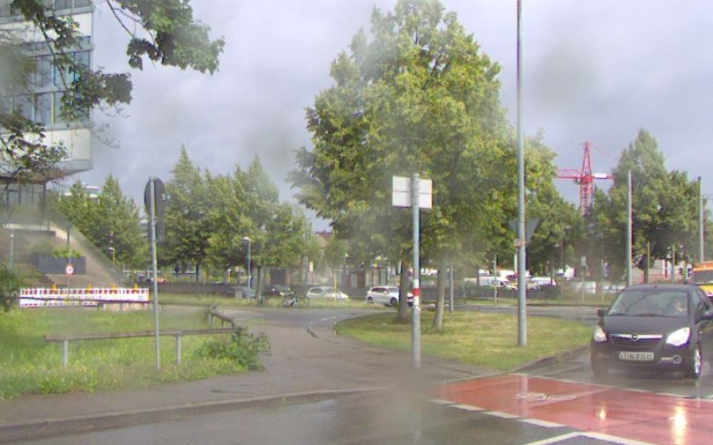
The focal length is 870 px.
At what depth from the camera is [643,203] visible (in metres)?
83.0

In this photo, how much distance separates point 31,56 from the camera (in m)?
14.5

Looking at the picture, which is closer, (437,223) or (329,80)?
(437,223)

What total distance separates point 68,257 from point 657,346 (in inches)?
1533

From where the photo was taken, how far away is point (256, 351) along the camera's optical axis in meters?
15.3

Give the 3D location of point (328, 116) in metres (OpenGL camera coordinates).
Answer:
(-1.19, 3.92, -33.90)

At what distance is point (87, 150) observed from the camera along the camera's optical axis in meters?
64.8

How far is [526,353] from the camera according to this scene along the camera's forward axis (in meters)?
18.3

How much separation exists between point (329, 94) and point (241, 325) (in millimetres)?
19475

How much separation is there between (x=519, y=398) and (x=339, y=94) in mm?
24310

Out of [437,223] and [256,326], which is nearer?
[256,326]

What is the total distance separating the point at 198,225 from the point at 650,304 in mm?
60195

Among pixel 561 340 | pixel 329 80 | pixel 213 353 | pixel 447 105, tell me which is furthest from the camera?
pixel 329 80

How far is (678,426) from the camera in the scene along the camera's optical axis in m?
9.65

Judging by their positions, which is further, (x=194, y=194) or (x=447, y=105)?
(x=194, y=194)

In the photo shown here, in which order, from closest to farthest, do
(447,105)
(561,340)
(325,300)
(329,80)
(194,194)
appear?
(561,340) < (447,105) < (329,80) < (325,300) < (194,194)

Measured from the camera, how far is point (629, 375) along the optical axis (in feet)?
53.3

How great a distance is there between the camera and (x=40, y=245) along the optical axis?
53.8m

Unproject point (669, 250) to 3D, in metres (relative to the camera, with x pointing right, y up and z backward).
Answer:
(27.83, -2.56, -86.10)

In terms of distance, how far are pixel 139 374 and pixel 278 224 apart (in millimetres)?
57009

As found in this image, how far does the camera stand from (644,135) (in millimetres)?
85507

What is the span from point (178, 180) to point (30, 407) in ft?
224

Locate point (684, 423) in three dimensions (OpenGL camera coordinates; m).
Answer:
(3.32, -2.02, -9.74)
